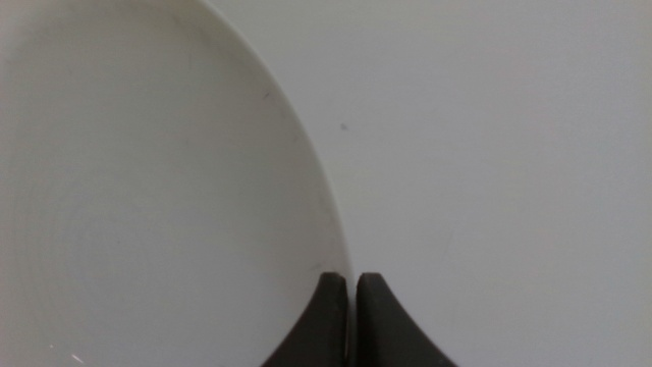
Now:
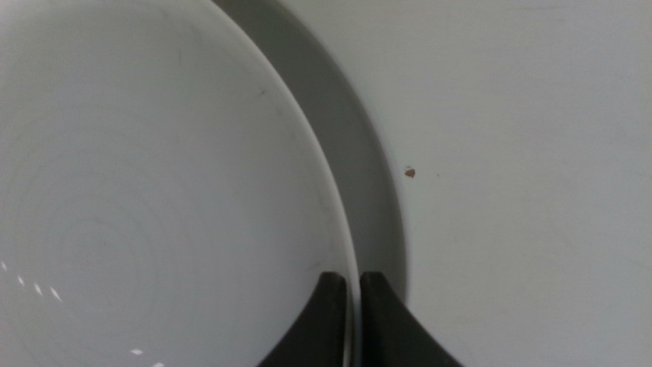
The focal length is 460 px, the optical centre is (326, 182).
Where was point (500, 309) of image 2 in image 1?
out of view
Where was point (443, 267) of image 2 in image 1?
out of view
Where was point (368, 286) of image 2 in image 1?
on the gripper
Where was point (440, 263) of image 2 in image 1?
out of view
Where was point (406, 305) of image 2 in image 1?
on the gripper
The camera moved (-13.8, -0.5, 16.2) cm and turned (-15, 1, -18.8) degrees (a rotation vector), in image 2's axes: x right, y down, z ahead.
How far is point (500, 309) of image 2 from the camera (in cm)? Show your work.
In image 1: out of view, so can't triangulate
Estimated depth ≈ 14.9 cm
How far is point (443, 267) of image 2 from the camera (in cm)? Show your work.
In image 1: out of view, so can't triangulate
Estimated depth ≈ 15.3 cm
